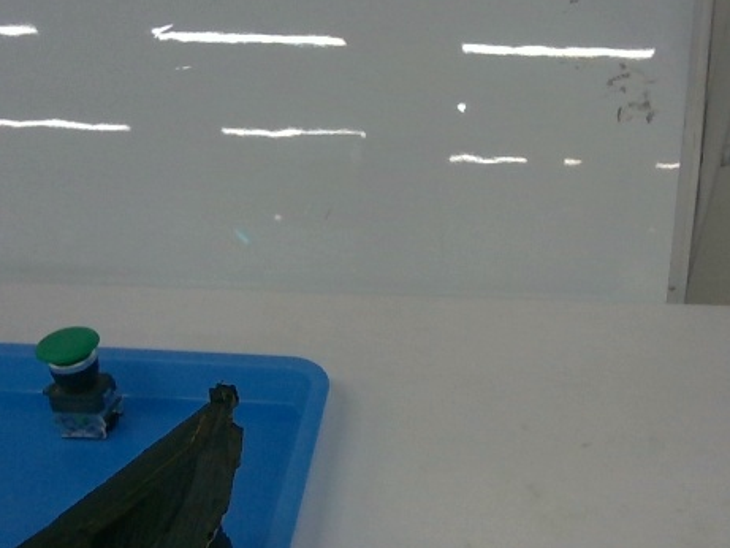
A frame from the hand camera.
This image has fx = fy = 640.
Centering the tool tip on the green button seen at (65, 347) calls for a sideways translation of 0.26 meters left.
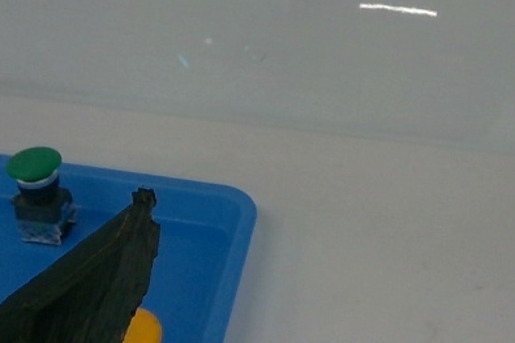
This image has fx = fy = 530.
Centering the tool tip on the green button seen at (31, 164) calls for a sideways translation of 0.23 meters left.
